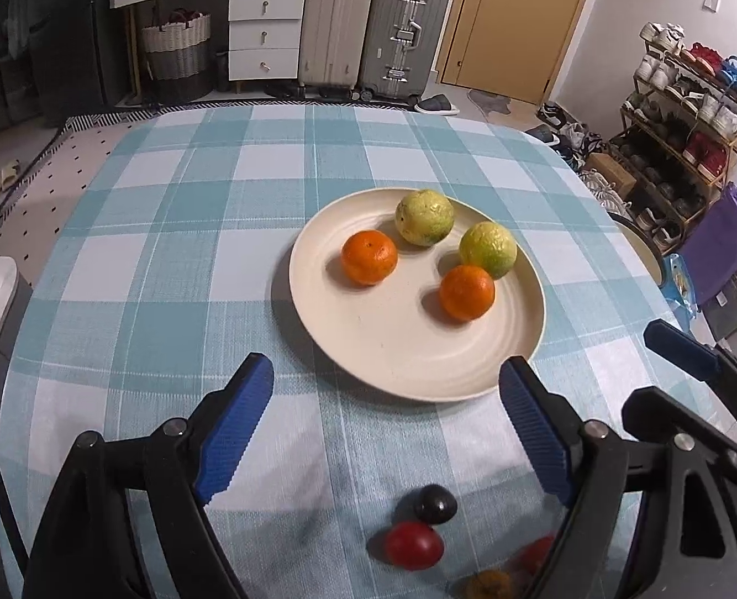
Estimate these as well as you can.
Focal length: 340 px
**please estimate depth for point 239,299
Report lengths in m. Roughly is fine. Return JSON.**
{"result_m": 0.25}

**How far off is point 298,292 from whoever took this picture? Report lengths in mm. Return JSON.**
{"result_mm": 232}

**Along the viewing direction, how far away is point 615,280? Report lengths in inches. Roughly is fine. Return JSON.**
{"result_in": 13}

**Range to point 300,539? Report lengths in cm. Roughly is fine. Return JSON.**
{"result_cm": 16}

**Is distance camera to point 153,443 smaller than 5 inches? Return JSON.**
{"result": true}

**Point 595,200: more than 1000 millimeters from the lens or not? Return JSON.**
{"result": false}

